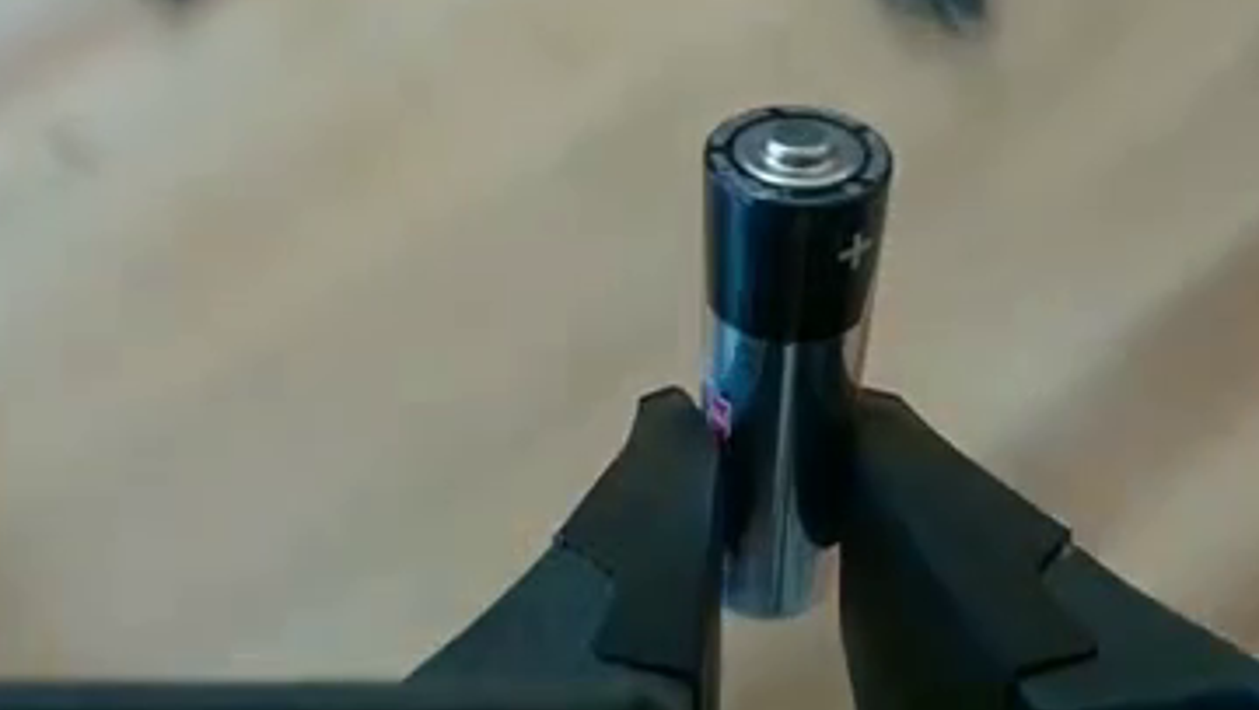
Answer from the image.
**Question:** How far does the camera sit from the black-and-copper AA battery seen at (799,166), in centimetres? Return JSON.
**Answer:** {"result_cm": 8.7}

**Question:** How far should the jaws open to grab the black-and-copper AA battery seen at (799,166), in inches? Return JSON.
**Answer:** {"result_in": 0.5}

